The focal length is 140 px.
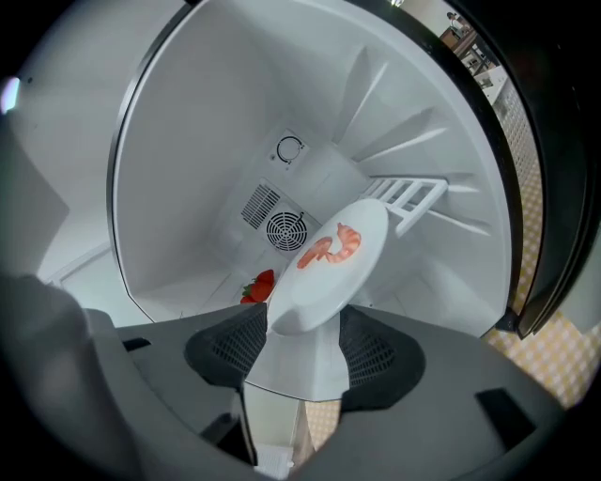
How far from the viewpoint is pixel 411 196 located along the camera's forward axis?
0.10 metres

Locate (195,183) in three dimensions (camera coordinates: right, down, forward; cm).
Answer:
(-14.1, -7.2, 15.3)

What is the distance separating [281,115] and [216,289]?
13.81 inches

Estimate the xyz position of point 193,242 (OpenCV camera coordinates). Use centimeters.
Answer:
(-21.7, 0.8, 24.1)

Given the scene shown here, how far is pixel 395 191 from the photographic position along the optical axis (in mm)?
124

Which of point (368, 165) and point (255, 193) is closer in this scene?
point (368, 165)

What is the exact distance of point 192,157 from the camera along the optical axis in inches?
4.62

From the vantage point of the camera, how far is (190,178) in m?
0.14

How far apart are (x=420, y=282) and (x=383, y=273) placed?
78 millimetres

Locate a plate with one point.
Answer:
(331,259)

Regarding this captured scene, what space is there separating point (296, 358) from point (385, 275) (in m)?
0.27

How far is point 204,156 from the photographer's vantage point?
5.22 inches

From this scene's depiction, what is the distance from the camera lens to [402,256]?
261mm

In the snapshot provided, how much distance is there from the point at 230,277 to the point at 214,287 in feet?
0.16

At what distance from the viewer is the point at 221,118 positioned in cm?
10.9

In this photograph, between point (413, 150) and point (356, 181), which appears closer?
point (413, 150)

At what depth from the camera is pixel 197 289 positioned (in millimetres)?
237

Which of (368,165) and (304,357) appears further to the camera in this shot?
(304,357)
